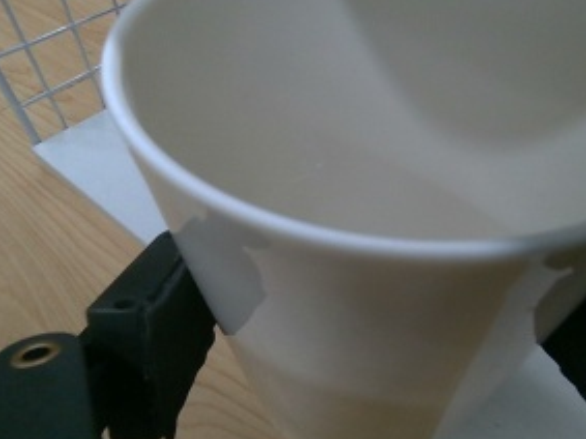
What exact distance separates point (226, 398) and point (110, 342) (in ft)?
0.378

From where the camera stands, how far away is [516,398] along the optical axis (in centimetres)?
15.8

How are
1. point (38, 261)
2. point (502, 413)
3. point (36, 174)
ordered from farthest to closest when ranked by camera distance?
point (36, 174)
point (38, 261)
point (502, 413)

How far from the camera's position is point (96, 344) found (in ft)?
0.227

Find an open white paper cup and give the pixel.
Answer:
(411,222)

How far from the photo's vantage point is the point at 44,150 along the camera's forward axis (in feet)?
0.797

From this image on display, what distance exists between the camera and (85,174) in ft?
0.755

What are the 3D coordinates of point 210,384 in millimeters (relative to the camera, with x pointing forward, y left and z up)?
(176, 31, -63)

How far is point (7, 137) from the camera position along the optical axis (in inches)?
10.81

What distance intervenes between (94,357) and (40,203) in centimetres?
19.9

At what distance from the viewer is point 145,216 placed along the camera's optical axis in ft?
0.693

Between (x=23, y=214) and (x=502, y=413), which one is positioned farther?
(x=23, y=214)

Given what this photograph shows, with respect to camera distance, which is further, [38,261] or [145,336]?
[38,261]

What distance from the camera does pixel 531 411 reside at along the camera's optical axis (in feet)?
0.509

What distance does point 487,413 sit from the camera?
15.6 cm

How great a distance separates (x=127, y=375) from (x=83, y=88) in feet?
0.928

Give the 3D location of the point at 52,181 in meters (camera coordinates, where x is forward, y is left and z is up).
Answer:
(0.251, 0.128, 0.021)
